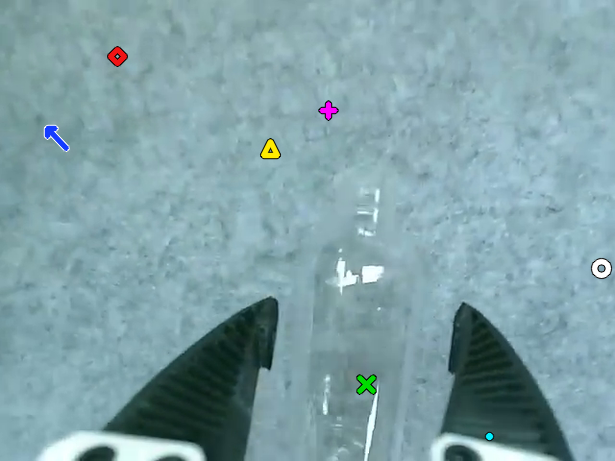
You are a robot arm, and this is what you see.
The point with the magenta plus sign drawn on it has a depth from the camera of 147 millimetres.
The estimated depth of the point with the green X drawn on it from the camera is 178 millimetres.
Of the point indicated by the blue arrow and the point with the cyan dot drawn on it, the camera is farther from the point indicated by the blue arrow.
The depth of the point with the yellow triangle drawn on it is 150 millimetres.
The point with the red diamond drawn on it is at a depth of 143 millimetres.
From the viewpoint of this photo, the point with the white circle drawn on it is 162 millimetres away.
